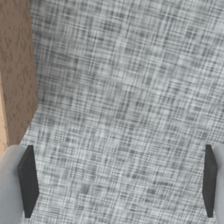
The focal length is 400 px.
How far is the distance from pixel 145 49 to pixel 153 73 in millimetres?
15

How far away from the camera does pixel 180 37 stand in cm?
21.4

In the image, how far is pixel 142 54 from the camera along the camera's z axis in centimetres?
22.0

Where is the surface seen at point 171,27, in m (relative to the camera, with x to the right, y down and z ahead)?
(0.032, -0.045, 0.212)

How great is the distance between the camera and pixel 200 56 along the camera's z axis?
0.717 ft

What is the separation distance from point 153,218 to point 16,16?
6.37 inches

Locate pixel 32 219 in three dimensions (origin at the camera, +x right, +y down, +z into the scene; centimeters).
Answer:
(-5.4, 7.4, 27.9)

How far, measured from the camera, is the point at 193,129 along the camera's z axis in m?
0.240

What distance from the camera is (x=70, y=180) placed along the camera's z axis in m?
0.262

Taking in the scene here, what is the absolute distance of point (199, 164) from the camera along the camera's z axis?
251 mm

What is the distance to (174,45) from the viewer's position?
216 millimetres

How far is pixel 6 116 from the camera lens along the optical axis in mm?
178

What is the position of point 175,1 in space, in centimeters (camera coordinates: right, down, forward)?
(3.3, -5.7, 20.6)

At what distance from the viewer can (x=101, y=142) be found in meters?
0.248
